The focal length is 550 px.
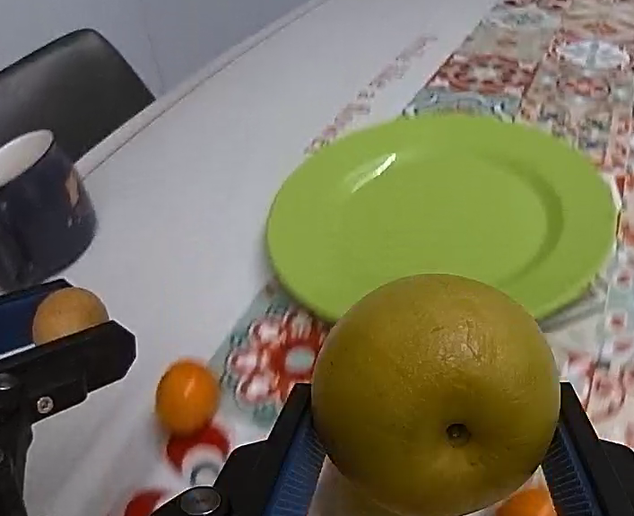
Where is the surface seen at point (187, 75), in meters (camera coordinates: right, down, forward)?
(-0.326, -0.432, 1.271)

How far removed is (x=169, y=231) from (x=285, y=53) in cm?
33.5

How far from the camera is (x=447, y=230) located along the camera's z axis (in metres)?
0.34

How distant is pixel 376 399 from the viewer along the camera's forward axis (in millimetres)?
91

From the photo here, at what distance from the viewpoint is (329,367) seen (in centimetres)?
10.0

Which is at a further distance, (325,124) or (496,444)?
(325,124)

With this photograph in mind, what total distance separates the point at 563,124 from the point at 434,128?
117 millimetres

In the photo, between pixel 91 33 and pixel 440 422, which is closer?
pixel 440 422

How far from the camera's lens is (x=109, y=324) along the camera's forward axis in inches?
6.15

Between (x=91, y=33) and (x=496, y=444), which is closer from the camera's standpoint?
(x=496, y=444)

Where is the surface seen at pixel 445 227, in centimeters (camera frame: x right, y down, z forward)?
(8.1, -1.9, 34.4)

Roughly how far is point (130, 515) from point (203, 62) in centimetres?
123.4

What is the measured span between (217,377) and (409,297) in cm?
22.1

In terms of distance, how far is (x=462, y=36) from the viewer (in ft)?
1.97

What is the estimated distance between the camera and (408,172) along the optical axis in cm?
39.2

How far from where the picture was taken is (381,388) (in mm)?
91

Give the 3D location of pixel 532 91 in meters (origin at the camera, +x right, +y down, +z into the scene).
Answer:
(0.196, -0.156, 0.471)

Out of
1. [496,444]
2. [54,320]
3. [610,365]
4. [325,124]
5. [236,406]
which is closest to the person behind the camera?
[496,444]

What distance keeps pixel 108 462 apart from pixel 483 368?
0.810 ft

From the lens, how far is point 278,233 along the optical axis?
347 millimetres

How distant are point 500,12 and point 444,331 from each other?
68.7 centimetres

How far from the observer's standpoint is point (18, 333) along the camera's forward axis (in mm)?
131

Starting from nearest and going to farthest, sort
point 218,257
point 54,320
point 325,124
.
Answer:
point 54,320 → point 218,257 → point 325,124
